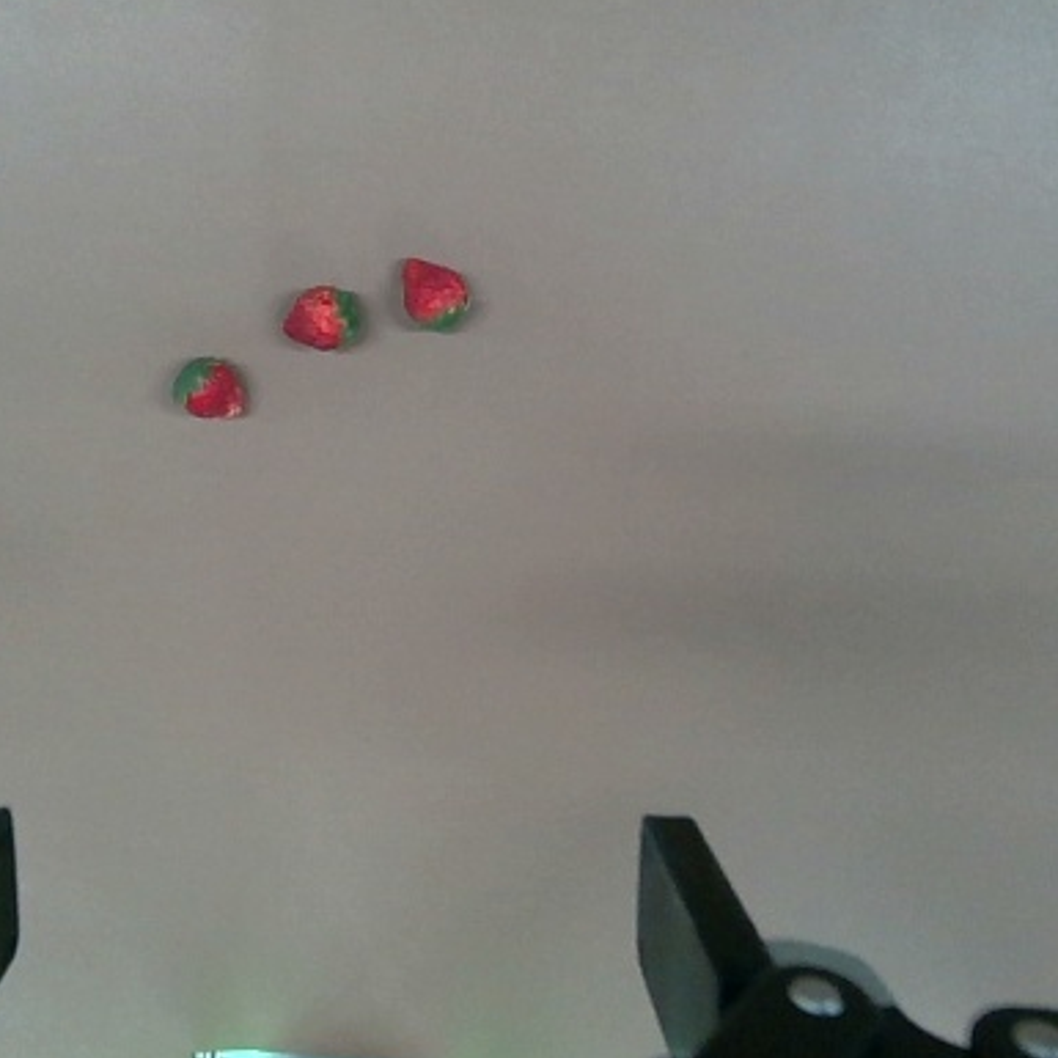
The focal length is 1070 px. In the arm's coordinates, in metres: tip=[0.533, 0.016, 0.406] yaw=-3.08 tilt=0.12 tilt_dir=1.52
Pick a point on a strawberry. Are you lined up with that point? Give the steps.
Strawberry: at (210, 391)
Spot straight below the gripper: (390, 380)
Offset right in the image ≈ -0.090 m
Offset up in the image ≈ 0.000 m
Image right, in the arm's axes = (cos(yaw), sin(yaw)) = (cos(-3.08), sin(-3.08)) = (-0.998, -0.062)
Image up, in the arm's axes = (-sin(yaw), cos(yaw)) = (0.062, -0.998)
Move = offset right * image right + offset up * image up = -0.090 * (-0.998, -0.062) + 0.000 * (0.062, -0.998) = (0.090, 0.006) m
Goal = tip + move = (0.533, 0.016) + (0.090, 0.006) = (0.623, 0.022) m
Distance to move = sqrt(0.090^2 + 0.006^2) = 0.090 m
Lined up (within 0.02 m)? 0.090 >= 0.02, so no
